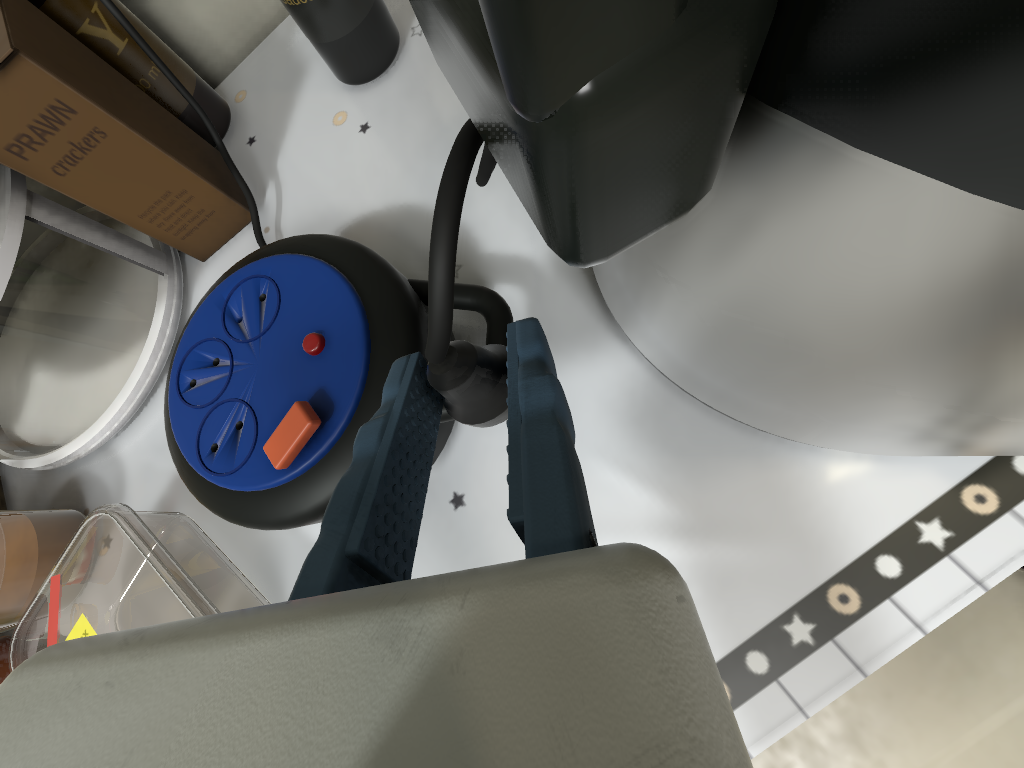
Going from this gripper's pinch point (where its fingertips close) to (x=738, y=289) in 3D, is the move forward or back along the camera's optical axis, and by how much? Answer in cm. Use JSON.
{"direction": "back", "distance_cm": 4.6}

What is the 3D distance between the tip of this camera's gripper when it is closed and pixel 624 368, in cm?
11.8

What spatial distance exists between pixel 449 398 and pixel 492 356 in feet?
0.065

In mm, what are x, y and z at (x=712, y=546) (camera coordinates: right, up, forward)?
(108, -87, 200)

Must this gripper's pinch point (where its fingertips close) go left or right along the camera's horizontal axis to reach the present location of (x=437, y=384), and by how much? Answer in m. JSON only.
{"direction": "left", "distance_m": 0.024}

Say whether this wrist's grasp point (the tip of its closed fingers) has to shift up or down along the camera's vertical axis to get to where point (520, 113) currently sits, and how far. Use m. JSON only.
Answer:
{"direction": "up", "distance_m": 0.016}

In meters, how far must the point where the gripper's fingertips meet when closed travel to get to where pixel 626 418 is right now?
0.117

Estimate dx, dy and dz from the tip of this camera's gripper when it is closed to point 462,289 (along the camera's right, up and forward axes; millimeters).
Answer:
(-30, 42, 81)

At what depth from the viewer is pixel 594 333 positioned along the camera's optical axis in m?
0.241

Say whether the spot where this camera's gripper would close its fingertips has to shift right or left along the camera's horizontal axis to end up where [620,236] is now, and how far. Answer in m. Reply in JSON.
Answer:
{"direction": "right", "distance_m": 0.017}

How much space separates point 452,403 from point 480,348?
0.024 metres

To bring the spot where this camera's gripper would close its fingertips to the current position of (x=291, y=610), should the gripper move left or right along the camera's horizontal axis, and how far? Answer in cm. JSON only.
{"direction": "left", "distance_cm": 3.7}

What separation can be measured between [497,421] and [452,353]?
0.044 meters

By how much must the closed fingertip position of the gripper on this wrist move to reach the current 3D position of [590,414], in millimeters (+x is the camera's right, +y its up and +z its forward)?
(48, -32, 95)

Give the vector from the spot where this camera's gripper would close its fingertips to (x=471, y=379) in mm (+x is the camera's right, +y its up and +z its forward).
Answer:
(-13, -12, -22)

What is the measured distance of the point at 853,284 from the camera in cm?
6.6

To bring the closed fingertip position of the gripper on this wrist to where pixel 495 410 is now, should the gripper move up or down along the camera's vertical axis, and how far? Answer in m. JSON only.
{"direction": "down", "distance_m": 0.023}

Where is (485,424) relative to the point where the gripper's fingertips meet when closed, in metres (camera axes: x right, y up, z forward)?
(-0.011, -0.028, 0.006)

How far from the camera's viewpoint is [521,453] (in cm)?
8.2

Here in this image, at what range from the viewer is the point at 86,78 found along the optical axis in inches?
9.63
